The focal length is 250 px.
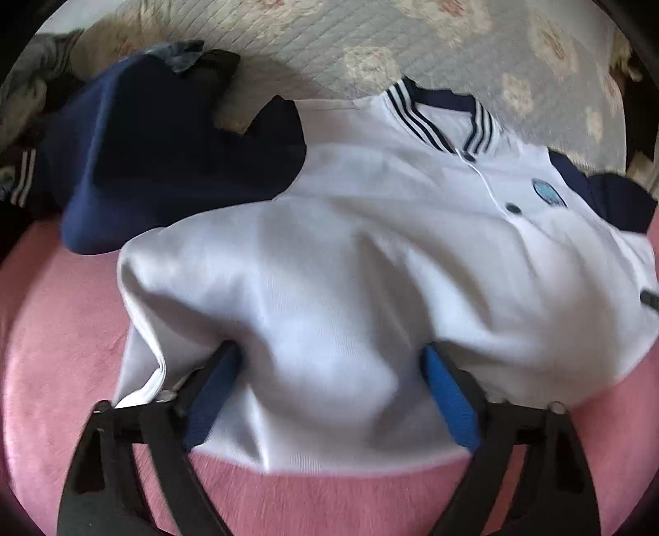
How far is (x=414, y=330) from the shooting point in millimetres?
112

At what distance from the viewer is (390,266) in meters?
0.12

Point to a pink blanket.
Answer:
(54, 351)

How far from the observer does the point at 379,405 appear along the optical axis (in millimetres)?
91

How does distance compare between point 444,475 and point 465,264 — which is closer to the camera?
point 444,475

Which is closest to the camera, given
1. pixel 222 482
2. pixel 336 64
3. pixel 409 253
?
pixel 222 482

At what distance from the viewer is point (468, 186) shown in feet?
0.69

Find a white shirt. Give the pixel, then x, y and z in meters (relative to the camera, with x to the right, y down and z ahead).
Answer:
[371, 248], at (0.020, -0.013, 0.118)

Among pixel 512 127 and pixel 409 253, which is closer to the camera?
pixel 409 253

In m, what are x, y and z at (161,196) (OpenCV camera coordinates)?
(-0.110, -0.052, 0.135)

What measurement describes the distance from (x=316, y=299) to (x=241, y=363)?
0.04m

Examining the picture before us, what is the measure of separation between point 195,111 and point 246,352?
235 millimetres

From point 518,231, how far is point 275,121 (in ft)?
0.86

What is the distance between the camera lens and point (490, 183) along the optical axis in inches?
8.51

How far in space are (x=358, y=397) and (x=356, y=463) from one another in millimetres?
29

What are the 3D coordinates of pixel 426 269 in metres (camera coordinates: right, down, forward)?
(0.049, -0.003, 0.120)

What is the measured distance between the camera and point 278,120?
245 mm

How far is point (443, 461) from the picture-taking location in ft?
0.27

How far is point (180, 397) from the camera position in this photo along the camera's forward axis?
0.07 metres
